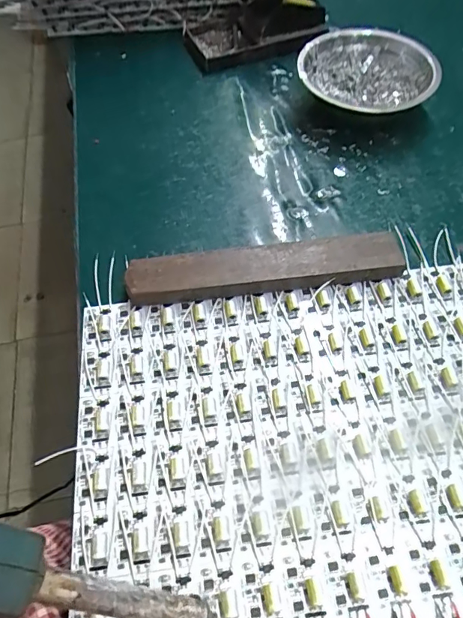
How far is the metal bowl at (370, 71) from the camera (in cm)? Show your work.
Edges: (297, 71), (441, 71)
True size ≈ 13.6 cm
Size in pixels = 441 - 297 = 144 px
Focal length ≈ 450 px
Depth = focal length · true size / size in pixels = 450 · 13.6 / 144 = 42.5 cm
